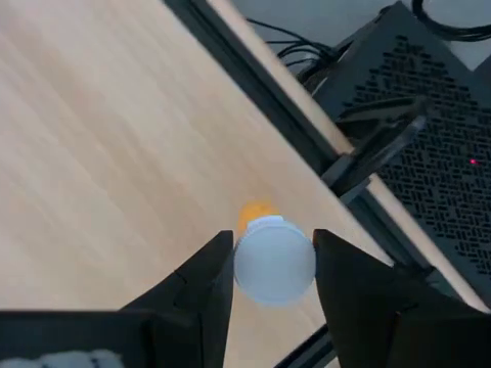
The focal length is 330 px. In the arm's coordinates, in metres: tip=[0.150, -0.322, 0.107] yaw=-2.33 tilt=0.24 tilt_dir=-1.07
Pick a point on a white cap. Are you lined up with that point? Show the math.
White cap: pixel (275, 254)
Going straight down, the gripper lands at: (272, 242)
Gap right in the image ~ 0.000 m
Gap up in the image ~ -0.001 m
Image right, in the arm's axes = (cos(yaw), sin(yaw)) = (cos(-2.33), sin(-2.33)) = (-0.688, -0.725)
Image up, in the arm's axes = (-sin(yaw), cos(yaw)) = (0.725, -0.688)
Move = gap right * image right + gap up * image up = 0.000 * (-0.688, -0.725) + (-0.001) * (0.725, -0.688) = (-0.001, 0.001) m
Target = tip + move = (0.150, -0.322) + (-0.001, 0.001) = (0.149, -0.321) m
Length of the move = sqrt((-0.001)**2 + 0.001**2) = 0.001 m
Lined up (within 0.02 m)? 0.001 < 0.02, so yes
